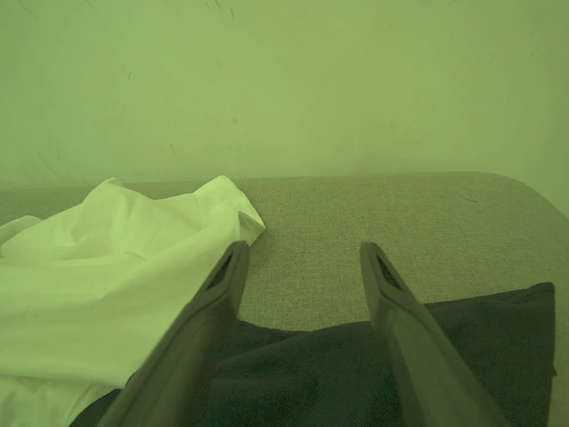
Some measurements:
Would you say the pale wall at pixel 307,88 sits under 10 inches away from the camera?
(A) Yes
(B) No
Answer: (B) No
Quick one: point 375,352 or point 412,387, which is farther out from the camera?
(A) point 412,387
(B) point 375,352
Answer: (B) point 375,352
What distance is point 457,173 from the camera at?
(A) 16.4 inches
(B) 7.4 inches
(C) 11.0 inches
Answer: (A) 16.4 inches
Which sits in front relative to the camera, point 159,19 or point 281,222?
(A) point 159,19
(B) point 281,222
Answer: (B) point 281,222
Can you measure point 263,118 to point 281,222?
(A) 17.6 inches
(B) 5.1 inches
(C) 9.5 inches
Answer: (C) 9.5 inches
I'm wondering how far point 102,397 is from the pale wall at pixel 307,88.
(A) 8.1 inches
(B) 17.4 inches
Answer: (B) 17.4 inches
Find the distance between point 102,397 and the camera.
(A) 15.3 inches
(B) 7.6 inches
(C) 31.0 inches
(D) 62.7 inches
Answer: (B) 7.6 inches
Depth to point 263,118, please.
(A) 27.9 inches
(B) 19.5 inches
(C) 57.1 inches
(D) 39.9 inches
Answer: (B) 19.5 inches
